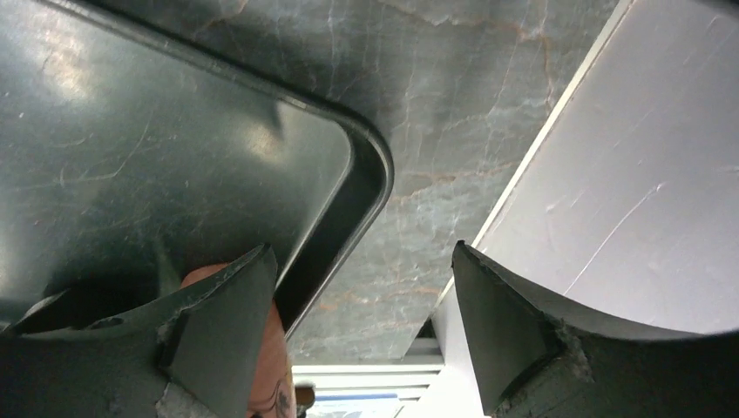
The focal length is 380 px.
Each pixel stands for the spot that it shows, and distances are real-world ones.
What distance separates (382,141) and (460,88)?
48mm

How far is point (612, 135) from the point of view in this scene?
0.21 meters

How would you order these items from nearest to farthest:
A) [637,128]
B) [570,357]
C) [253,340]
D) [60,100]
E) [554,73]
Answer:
[570,357] < [253,340] < [60,100] < [554,73] < [637,128]

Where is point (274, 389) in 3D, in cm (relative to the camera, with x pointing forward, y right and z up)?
(20.7, -5.1, -9.9)

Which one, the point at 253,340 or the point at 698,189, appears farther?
the point at 698,189

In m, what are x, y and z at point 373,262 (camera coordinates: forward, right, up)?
(0.248, 0.004, -0.034)

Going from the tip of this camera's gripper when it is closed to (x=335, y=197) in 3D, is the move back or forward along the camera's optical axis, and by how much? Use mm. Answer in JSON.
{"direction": "forward", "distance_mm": 55}

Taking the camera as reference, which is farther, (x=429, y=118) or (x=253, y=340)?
(x=429, y=118)

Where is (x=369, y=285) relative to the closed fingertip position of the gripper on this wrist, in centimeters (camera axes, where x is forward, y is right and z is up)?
(11.3, 0.3, -3.6)

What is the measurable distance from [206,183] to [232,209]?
0.066 feet

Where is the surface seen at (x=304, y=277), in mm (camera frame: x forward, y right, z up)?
(227, -38, -40)

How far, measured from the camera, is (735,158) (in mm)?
157

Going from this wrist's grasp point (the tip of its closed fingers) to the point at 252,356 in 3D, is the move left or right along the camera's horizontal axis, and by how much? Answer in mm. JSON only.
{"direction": "left", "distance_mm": 35}

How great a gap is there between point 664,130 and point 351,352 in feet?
0.87

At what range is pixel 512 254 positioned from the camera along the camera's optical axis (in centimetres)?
28.5

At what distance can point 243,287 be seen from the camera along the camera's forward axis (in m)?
0.11

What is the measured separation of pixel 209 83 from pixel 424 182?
0.385 feet

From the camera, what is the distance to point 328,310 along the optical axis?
0.28 m

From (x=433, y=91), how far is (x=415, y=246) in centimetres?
10.4

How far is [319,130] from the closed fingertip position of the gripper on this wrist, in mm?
65

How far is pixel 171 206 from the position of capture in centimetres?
19.4

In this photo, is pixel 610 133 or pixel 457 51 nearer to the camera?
pixel 457 51

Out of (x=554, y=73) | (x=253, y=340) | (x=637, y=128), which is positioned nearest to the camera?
(x=253, y=340)

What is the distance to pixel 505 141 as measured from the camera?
19.9 cm

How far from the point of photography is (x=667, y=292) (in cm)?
17.6

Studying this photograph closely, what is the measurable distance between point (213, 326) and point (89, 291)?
0.599 feet

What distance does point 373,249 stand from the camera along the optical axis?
23.9 cm
